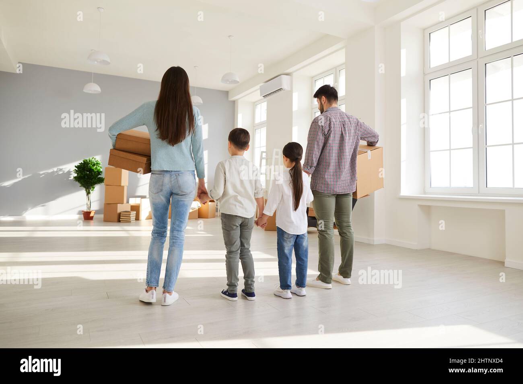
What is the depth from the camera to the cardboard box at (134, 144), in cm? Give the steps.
Edges: (116, 137), (150, 144)
Actual size across the view ≈ 20.0 cm
Size in pixels = sqrt((150 - 116)^2 + (144 - 137)^2) = 35 px
Focal length ≈ 370 px
Distance from the camera = focal length * actual size / size in pixels = 370 * 20.0 / 35 = 211.4 cm
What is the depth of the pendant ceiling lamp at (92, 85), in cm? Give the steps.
Edges: (92, 72), (92, 93)
Actual size across the view ≈ 35.2 cm
Size in pixels = 93 - 72 = 21 px
Distance from the camera = focal length * actual size / size in pixels = 370 * 35.2 / 21 = 620.2 cm
